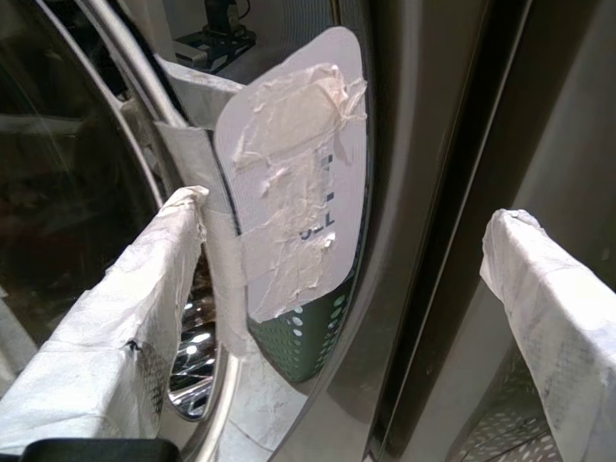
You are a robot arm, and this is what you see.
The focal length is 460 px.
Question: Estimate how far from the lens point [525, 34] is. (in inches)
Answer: 7.7

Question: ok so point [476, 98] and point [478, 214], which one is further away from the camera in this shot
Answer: point [478, 214]

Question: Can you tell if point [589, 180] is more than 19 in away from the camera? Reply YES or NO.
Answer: NO.

